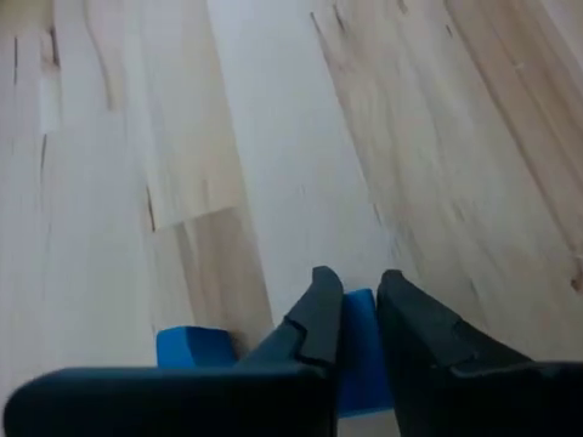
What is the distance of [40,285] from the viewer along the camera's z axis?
0.489 feet

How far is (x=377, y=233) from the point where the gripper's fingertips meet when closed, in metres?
0.025

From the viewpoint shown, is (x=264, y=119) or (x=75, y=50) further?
(x=75, y=50)

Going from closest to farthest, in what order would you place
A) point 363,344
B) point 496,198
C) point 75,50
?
point 363,344
point 496,198
point 75,50

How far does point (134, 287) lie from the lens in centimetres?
14.0

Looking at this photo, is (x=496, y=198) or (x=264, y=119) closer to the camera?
(x=496, y=198)

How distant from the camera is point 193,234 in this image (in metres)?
0.141

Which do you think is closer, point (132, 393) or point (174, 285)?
point (132, 393)

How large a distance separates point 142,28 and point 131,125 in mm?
47

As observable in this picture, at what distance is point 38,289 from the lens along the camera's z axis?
0.149 meters

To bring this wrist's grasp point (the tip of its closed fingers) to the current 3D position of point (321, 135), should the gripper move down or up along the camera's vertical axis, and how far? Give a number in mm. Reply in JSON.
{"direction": "up", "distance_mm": 50}

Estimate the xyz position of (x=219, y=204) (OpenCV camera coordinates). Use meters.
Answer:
(-0.025, -0.005, 0.142)

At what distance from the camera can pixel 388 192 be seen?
0.129 m

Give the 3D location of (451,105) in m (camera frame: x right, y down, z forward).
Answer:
(0.056, -0.039, 0.133)

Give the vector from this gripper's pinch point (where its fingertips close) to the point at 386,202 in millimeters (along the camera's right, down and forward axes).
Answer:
(13, -26, 20)

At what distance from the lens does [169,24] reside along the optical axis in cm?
17.2

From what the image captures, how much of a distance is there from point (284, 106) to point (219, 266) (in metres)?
0.063

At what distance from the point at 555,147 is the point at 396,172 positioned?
52mm

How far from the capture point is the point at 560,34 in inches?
5.16

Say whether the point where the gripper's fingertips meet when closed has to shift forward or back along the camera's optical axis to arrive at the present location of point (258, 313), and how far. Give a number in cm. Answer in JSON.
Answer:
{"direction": "forward", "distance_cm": 2.0}

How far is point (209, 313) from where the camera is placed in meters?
0.132

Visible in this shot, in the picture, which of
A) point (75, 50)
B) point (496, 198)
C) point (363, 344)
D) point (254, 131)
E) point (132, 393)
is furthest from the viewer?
point (75, 50)

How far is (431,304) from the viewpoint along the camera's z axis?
0.080 m

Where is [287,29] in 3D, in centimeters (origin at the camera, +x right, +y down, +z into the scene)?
(-0.1, -7.5, 15.8)

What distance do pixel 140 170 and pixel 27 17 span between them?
0.351 feet

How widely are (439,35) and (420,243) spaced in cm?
7.9

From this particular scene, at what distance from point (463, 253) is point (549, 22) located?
0.091 m
